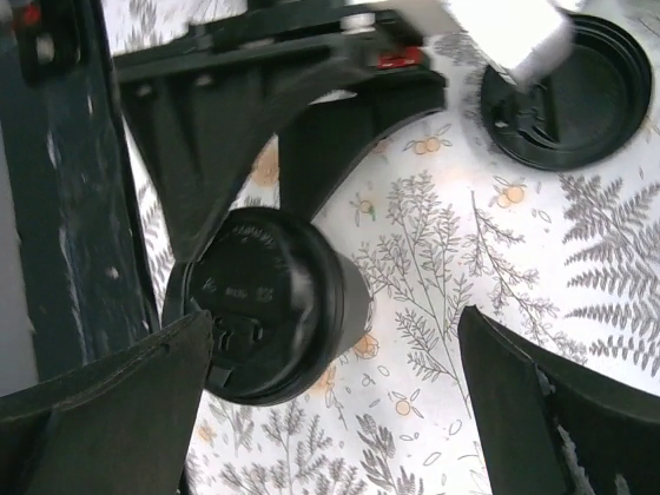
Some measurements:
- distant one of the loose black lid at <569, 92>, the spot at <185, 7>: spot at <185, 7>
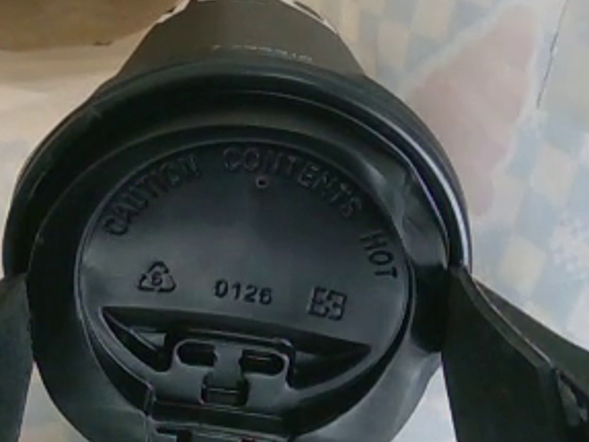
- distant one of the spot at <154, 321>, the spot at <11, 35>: spot at <11, 35>
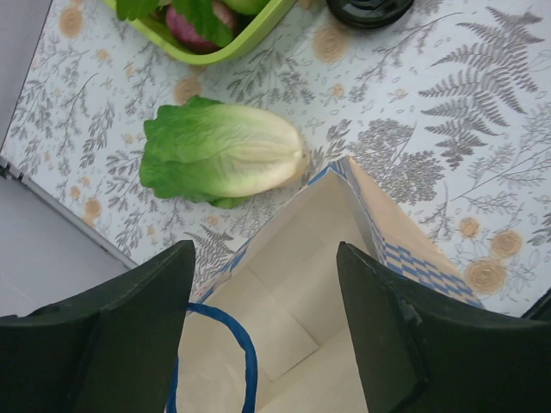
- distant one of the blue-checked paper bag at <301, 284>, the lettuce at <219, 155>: blue-checked paper bag
